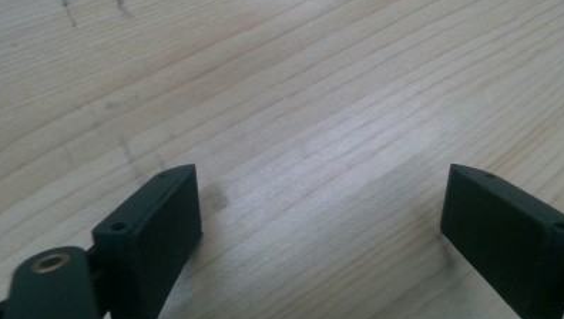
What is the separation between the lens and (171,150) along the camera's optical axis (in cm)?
11.9

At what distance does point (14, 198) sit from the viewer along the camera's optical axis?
112 millimetres

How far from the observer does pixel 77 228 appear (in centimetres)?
10.9

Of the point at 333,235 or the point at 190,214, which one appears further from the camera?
the point at 333,235

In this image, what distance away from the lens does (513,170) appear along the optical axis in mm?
119

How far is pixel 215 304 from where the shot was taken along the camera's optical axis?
0.101m

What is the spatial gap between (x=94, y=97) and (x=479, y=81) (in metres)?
0.161

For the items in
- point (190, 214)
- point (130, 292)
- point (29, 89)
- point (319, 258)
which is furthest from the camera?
point (29, 89)

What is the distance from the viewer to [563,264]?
0.197ft

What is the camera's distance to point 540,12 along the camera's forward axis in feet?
0.470

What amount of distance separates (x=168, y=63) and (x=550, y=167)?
16.1 centimetres

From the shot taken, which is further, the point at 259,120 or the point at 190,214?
the point at 259,120

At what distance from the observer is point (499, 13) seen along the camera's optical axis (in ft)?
0.467

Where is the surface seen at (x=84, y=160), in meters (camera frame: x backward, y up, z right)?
(-0.117, 0.000, -0.074)

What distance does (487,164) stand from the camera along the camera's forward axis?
4.70 inches

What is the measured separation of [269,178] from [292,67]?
0.050m

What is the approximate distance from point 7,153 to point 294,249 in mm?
113

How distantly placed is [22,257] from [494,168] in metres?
0.175

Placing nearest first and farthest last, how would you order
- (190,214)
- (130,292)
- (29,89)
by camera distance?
(130,292) → (190,214) → (29,89)

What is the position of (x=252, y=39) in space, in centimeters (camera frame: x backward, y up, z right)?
(-13.7, 5.3, -1.3)

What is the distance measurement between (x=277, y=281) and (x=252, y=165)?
0.138 ft

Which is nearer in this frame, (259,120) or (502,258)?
(502,258)

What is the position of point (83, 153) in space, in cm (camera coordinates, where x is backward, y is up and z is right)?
(-11.8, 0.2, -7.5)
